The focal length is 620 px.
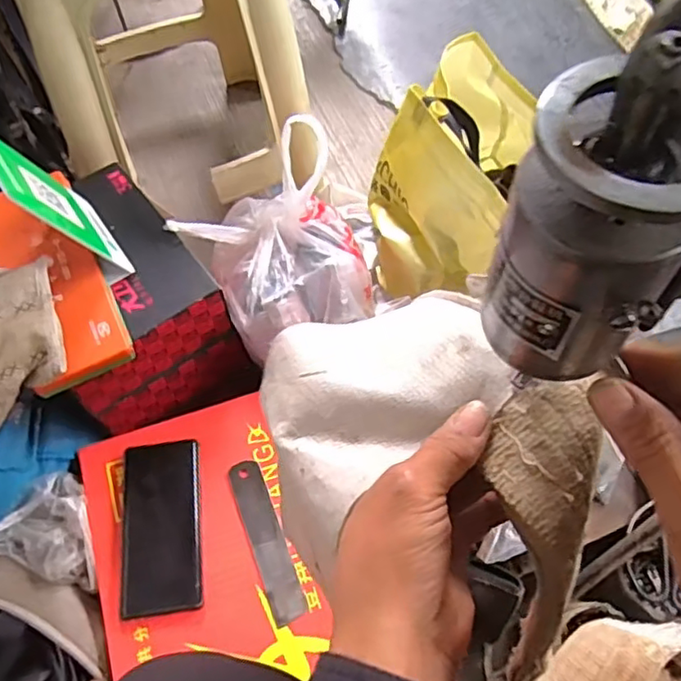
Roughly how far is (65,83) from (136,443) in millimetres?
368

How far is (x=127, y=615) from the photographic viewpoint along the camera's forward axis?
0.546 metres

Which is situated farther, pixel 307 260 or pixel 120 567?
pixel 307 260

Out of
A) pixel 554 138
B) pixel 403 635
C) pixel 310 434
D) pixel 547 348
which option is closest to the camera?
pixel 554 138

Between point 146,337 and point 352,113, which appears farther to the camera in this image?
point 352,113

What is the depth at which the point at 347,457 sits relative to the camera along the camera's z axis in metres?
0.306

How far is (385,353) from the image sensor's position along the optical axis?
33.7 centimetres

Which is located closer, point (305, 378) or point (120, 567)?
point (305, 378)

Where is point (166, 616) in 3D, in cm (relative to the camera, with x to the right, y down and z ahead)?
(-15.3, 24.3, 54.9)

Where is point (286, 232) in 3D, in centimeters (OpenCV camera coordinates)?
(-5.5, -11.1, 64.6)

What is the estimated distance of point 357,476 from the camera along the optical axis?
29.5cm

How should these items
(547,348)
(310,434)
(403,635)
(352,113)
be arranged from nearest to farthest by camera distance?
(547,348) < (403,635) < (310,434) < (352,113)

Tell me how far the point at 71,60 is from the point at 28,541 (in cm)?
45.9

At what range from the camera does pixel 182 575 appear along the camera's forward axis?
0.563 meters

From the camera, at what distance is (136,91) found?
966 millimetres

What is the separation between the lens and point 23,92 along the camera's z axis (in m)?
0.716

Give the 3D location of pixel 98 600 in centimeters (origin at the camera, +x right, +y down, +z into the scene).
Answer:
(-21.7, 23.4, 56.2)

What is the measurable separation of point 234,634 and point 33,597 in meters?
0.179

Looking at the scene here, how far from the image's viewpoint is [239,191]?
79.0cm

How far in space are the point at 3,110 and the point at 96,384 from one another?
353 millimetres

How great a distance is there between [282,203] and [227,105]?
16.66 inches

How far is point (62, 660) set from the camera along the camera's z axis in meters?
0.527

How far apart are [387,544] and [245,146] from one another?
0.815m
